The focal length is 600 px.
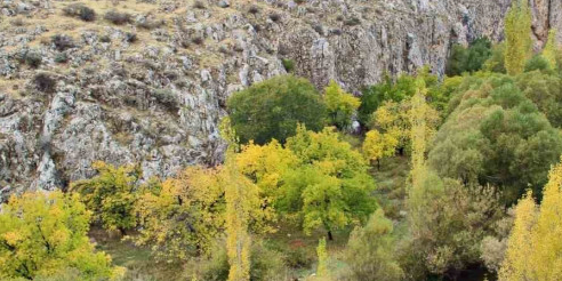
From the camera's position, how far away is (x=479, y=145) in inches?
1697

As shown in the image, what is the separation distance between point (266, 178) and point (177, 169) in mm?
7715

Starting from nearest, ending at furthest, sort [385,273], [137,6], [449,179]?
[385,273] → [449,179] → [137,6]

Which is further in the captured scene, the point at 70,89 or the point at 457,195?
the point at 70,89

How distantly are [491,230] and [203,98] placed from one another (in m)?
29.1

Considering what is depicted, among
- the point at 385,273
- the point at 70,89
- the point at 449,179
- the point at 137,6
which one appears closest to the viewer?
the point at 385,273

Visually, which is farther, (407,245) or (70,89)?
(70,89)

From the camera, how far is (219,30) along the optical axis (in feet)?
211

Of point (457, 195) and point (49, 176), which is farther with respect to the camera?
point (49, 176)

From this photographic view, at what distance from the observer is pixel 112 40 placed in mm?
57260

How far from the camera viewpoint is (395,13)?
260 ft

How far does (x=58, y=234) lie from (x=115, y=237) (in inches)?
553

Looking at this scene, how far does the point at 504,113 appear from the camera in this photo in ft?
148

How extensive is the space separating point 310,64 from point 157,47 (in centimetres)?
1884

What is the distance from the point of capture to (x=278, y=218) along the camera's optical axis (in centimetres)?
4669

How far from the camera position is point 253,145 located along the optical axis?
1961 inches

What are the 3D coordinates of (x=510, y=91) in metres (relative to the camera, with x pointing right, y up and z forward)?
(20.18, 4.31, 51.80)

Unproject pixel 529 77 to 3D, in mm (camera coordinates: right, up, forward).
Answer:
(24697, 6344, 58379)

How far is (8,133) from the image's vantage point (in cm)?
4682

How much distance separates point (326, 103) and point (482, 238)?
30.4 metres

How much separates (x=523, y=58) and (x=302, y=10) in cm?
2738

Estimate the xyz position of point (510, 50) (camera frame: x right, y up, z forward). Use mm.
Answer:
(27696, 10873, 71412)

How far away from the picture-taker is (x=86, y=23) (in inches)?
2339
